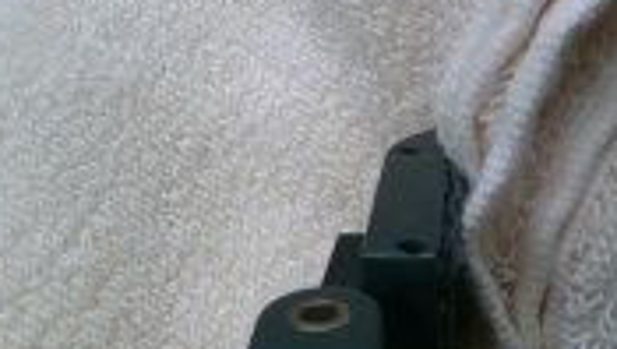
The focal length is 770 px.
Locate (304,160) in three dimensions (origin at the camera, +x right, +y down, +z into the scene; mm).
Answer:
(0, -2, 108)

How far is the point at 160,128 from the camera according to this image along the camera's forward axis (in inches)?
4.66

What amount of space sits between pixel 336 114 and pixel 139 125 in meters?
0.031

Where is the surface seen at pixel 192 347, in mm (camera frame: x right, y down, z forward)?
(-15, 23, 111)

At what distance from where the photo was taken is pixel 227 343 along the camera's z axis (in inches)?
4.26

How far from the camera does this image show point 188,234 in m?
0.115

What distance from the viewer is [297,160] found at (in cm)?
10.8

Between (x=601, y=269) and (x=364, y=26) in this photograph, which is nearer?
(x=601, y=269)

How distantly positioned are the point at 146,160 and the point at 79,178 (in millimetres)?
11

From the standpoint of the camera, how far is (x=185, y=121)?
11.7cm

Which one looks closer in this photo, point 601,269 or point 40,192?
point 601,269

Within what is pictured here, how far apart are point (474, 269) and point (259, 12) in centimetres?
5.2

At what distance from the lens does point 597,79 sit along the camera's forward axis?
78 mm

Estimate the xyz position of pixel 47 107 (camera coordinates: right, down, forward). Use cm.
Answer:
(-3.8, -1.0, 12.6)

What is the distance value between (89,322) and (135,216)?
0.62 inches

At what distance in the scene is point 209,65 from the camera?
0.382 feet

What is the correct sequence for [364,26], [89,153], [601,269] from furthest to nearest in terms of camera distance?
1. [89,153]
2. [364,26]
3. [601,269]

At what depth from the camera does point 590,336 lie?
0.256 feet

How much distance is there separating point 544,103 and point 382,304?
0.028m

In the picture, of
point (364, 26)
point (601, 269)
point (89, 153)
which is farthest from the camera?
point (89, 153)

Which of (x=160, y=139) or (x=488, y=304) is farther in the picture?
(x=160, y=139)

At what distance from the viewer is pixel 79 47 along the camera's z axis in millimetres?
125

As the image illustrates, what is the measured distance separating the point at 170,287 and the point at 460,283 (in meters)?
0.047
